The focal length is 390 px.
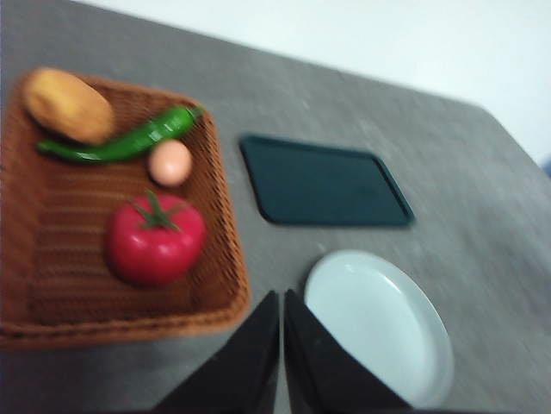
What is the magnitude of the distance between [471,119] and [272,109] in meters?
0.652

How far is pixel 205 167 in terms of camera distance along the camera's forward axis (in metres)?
0.425

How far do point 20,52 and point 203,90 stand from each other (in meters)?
0.238

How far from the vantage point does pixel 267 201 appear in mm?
502

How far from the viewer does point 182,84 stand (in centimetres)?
59.6

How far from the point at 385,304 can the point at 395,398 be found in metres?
0.428

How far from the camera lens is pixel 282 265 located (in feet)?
1.490

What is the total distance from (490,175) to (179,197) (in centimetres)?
71.7

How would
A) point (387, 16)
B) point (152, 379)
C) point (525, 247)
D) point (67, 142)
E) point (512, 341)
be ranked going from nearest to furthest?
point (152, 379) < point (67, 142) < point (512, 341) < point (525, 247) < point (387, 16)

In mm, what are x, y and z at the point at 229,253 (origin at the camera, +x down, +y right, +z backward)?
(42, -48, -356)

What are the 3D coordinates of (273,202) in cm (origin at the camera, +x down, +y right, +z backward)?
(-0.7, -1.2, -50.7)

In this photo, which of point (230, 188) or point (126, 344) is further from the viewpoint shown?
point (230, 188)

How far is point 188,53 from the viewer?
65.7 centimetres

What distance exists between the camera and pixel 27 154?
34.6 centimetres

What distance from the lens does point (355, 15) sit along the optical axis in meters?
0.792

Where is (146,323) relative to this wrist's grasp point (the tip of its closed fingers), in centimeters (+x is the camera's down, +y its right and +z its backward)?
(5.4, -9.8, -16.0)

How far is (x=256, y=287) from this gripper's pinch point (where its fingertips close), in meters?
0.303

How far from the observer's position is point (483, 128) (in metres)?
1.042

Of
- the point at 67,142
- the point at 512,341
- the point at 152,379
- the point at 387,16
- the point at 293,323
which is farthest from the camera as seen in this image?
the point at 387,16

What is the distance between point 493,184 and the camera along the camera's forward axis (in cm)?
84.4

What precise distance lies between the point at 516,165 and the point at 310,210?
2.307ft

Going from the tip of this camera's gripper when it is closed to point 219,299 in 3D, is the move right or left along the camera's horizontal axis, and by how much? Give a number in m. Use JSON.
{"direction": "left", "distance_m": 0.056}

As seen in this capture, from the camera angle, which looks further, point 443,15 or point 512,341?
point 443,15

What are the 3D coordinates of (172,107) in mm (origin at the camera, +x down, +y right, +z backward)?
(-118, -129, -463)

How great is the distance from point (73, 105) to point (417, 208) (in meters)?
0.522

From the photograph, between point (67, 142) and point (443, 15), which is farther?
point (443, 15)

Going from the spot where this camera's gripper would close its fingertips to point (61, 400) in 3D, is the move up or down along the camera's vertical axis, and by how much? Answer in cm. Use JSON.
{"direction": "down", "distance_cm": 11.1}
